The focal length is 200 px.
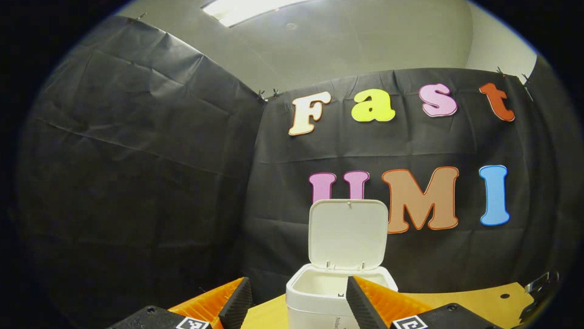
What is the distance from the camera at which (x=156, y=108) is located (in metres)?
0.57

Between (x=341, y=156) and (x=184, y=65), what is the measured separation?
2.962 ft

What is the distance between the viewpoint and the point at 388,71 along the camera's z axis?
900 mm

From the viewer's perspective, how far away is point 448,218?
21.83 inches

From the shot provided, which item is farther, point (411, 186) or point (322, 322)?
point (411, 186)

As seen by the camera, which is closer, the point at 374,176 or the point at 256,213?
the point at 374,176

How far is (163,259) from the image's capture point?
52.3 cm

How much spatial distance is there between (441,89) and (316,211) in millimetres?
943

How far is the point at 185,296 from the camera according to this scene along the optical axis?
54.1 cm

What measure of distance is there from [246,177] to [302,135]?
41.2cm

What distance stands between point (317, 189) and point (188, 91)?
79.4 centimetres

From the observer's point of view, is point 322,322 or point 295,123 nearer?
point 322,322

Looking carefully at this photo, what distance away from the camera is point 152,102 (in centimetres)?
55.5

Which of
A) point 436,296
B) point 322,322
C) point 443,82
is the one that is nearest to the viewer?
point 322,322

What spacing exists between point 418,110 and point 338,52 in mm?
1286

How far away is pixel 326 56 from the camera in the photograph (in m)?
1.62

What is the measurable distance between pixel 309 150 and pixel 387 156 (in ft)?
1.29

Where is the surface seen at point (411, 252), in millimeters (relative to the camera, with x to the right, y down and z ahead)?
(494, 395, 600)

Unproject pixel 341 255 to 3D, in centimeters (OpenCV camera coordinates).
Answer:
(11.5, 23.6, 38.3)

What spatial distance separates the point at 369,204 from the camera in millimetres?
383

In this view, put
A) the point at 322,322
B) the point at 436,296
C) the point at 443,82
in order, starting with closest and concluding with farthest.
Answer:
the point at 322,322 → the point at 436,296 → the point at 443,82

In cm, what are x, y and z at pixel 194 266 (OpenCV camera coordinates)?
(-43.7, 48.0, 64.2)

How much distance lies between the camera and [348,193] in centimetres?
79.3
